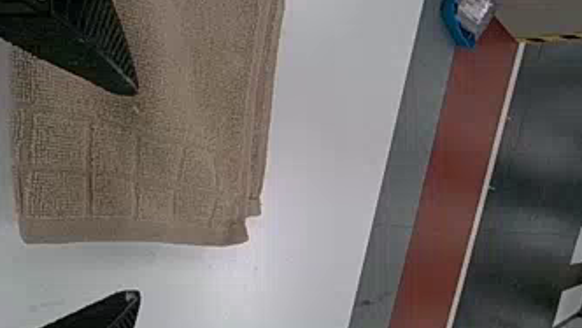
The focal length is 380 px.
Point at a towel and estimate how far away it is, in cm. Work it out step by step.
Location: (139, 167)
Edge pixels: (13, 114), (269, 114)
Size in pixels = 269 - 13 = 256 px
True size ≈ 16.7 cm
Distance = focal length * true size / size in pixels = 380 * 16.7 / 256 = 24.8 cm
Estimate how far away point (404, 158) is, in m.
1.922
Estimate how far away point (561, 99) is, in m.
3.539
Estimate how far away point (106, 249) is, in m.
0.261
